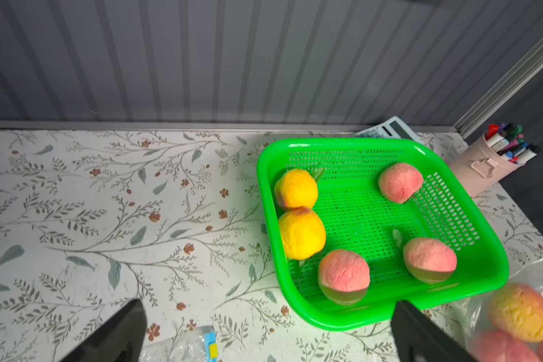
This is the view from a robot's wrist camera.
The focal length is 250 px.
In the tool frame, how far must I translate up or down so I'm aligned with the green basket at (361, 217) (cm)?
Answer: Go 20.1 centimetres down.
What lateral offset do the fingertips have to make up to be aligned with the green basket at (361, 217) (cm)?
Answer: Looks like 17.3 centimetres to the right.
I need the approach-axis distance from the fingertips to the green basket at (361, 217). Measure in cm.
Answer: About 32.6 centimetres, forward only.
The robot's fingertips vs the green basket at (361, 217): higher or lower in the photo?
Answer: The robot's fingertips are lower in the photo.
